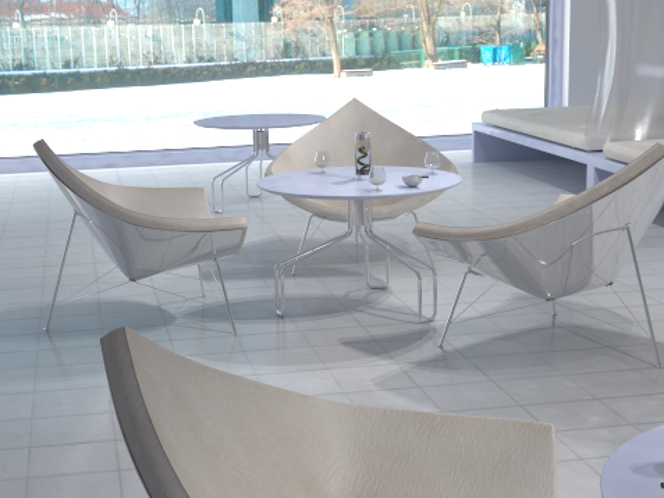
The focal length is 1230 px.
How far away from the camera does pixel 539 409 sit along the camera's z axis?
12.5 feet

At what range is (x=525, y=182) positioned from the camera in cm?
837

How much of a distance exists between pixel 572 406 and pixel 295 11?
807cm

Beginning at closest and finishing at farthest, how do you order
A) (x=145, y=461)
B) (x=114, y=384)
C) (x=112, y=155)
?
(x=145, y=461), (x=114, y=384), (x=112, y=155)

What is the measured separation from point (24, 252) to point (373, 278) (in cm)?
197

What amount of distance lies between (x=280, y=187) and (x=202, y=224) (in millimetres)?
467

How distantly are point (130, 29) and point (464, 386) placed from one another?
25.5 feet

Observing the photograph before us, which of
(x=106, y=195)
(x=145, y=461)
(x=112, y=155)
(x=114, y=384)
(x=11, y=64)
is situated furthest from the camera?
(x=11, y=64)

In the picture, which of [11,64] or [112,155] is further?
[11,64]

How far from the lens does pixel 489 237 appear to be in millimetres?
4123

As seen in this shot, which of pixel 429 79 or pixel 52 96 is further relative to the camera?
pixel 429 79

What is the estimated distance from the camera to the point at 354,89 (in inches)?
458

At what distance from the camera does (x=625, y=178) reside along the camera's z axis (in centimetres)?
405

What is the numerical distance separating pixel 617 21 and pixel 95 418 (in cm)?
450

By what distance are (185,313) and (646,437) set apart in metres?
3.22

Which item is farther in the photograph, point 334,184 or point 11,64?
point 11,64

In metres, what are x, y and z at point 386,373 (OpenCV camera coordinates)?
(0.18, 0.42, 4.21)

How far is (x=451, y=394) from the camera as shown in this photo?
13.0 ft

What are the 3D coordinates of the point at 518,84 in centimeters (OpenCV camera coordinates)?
(178, -158, 1195)

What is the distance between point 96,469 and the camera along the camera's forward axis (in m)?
3.38

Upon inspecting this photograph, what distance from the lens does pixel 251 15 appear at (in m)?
11.3

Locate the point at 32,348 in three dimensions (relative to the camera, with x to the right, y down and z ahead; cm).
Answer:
(-113, 37, 459)

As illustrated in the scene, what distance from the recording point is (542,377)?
4135 millimetres
